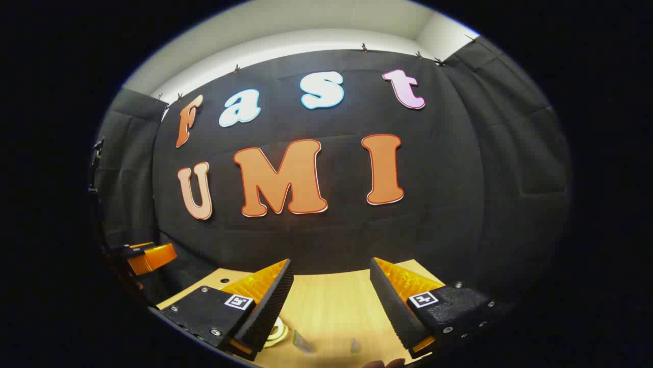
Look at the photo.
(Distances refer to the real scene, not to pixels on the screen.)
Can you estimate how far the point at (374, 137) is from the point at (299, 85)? 0.414 metres
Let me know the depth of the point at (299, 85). 0.572 metres
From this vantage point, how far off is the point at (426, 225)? 0.654 metres
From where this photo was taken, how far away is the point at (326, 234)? 0.641 metres
